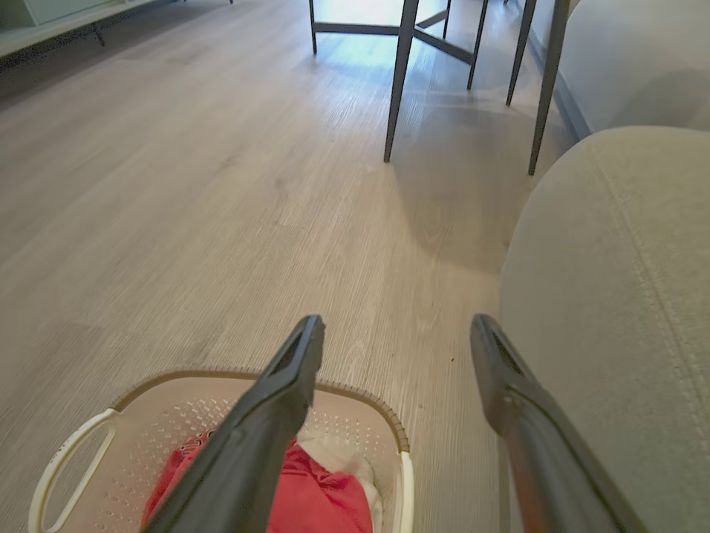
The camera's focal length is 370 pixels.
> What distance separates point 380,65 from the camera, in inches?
~61.3 in
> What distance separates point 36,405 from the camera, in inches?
~21.4 in
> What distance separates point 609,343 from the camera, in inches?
~9.0 in
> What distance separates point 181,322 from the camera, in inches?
~25.3 in
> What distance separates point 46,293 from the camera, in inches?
~27.8 in
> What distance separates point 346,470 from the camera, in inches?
~15.8 in
